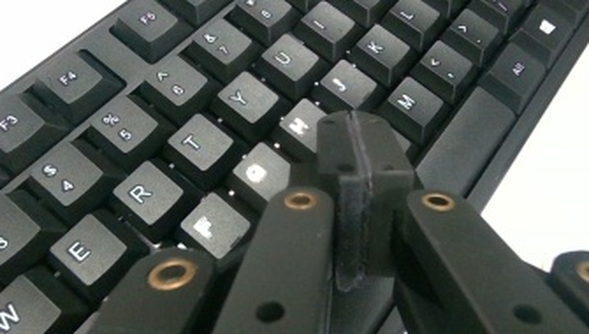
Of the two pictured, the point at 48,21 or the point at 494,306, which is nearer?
the point at 494,306

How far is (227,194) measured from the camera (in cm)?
10.3

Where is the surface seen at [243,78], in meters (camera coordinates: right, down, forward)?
(-0.015, -0.026, 0.114)

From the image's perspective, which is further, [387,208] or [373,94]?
[373,94]

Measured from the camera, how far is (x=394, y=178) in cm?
7.9

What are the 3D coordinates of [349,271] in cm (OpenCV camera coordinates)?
(1.3, 2.4, 8.6)

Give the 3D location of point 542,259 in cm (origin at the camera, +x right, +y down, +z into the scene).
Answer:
(8.0, 3.0, 11.6)

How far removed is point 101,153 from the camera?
0.108 m

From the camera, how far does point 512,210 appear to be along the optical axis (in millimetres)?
123

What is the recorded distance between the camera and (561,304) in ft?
0.166

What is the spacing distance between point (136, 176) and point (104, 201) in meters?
0.011

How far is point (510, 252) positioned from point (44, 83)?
0.122 meters

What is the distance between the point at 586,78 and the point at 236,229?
149 mm

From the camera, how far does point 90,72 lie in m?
0.113

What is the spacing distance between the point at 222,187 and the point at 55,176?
0.136ft

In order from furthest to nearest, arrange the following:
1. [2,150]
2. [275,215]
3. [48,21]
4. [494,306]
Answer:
1. [48,21]
2. [2,150]
3. [275,215]
4. [494,306]

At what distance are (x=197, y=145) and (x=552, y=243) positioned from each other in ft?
0.381

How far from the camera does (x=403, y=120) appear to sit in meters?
0.113

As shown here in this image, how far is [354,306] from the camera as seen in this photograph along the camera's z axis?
3.58 inches

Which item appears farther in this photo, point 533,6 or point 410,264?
point 533,6

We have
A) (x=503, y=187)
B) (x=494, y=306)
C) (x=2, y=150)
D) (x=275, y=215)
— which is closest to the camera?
(x=494, y=306)

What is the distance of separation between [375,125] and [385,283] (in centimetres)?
3.9

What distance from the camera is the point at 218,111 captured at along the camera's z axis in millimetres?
113
